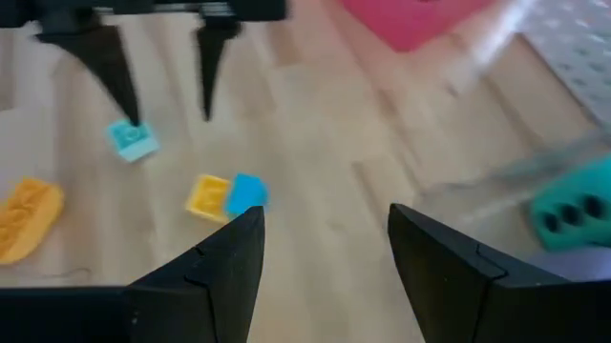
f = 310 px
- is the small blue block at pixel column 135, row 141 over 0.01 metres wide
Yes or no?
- Yes.
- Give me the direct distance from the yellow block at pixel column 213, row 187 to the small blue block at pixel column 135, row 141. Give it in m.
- About 0.085 metres.
